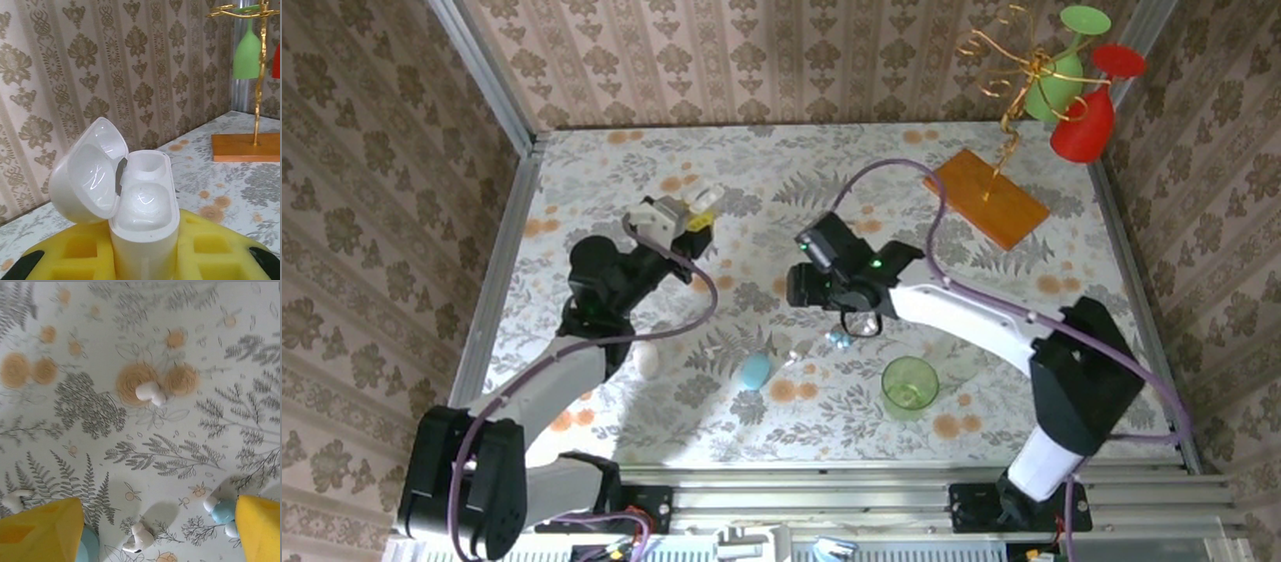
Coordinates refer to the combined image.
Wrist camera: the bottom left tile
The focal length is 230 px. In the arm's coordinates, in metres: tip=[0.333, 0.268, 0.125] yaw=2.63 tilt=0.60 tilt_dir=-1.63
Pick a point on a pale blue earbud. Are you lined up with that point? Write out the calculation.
Pale blue earbud: pixel (223, 512)
Going straight down, the gripper lands at: (194, 474)
Error right in the picture ~ 0.023 m
Error up in the picture ~ -0.027 m
Picture right, in the arm's axes = (cos(yaw), sin(yaw)) = (cos(2.63), sin(2.63)) = (-0.872, 0.490)
Picture up, in the arm's axes = (-sin(yaw), cos(yaw)) = (-0.490, -0.872)
Move = error right * picture right + error up * picture up = 0.023 * (-0.872, 0.490) + (-0.027) * (-0.490, -0.872) = (-0.007, 0.035) m
Target = tip + move = (0.333, 0.268) + (-0.007, 0.035) = (0.326, 0.303) m
Length of the move = sqrt((-0.007)**2 + 0.035**2) = 0.036 m
Lined up (within 0.02 m)? 0.036 >= 0.02, so no
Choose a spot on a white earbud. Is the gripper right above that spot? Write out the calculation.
White earbud: pixel (150, 392)
Going straight down, the gripper lands at: (194, 474)
Error right in the picture ~ -0.033 m
Error up in the picture ~ 0.071 m
Picture right, in the arm's axes = (cos(yaw), sin(yaw)) = (cos(2.63), sin(2.63)) = (-0.872, 0.490)
Picture up, in the arm's axes = (-sin(yaw), cos(yaw)) = (-0.490, -0.872)
Move = error right * picture right + error up * picture up = -0.033 * (-0.872, 0.490) + 0.071 * (-0.490, -0.872) = (-0.006, -0.078) m
Target = tip + move = (0.333, 0.268) + (-0.006, -0.078) = (0.327, 0.190) m
Length of the move = sqrt((-0.006)**2 + (-0.078)**2) = 0.078 m
Lined up (within 0.02 m)? 0.078 >= 0.02, so no
